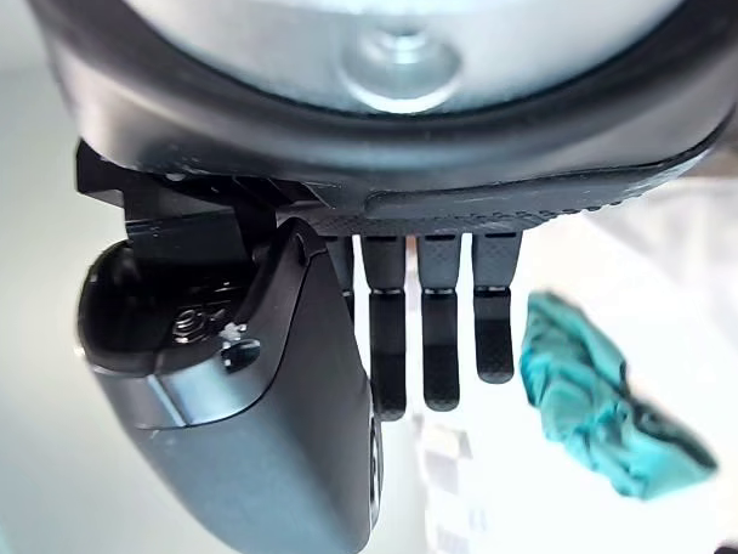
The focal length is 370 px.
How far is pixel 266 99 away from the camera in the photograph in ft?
0.177

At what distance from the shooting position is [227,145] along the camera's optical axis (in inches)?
2.09

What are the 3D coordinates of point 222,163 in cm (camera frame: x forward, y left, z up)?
(5.5, 2.2, 1.7)

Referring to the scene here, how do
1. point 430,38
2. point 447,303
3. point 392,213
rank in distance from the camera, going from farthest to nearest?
point 447,303
point 392,213
point 430,38

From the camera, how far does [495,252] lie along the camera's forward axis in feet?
0.446

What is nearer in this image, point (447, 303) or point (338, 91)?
point (338, 91)

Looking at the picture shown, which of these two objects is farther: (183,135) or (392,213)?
(392,213)

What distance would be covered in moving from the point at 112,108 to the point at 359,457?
78 mm

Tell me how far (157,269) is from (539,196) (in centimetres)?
6.8

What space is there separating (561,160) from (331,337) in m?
0.050

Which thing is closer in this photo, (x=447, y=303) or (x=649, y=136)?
(x=649, y=136)

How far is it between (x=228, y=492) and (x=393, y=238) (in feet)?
0.330

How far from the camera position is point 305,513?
7.3 cm

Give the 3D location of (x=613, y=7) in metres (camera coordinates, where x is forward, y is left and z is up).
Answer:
(0.042, -0.028, 0.031)

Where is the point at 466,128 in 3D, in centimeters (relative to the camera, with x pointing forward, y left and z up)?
(5.3, -1.4, 2.2)

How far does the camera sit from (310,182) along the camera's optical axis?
6.1 cm

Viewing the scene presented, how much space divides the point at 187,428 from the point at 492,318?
0.126 metres

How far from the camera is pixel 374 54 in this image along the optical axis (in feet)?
0.161

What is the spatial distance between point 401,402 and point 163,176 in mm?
119

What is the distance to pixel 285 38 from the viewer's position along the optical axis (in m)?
0.047

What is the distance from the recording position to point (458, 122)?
0.175 feet

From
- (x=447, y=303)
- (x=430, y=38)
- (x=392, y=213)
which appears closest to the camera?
(x=430, y=38)

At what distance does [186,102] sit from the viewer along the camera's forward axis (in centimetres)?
5.0
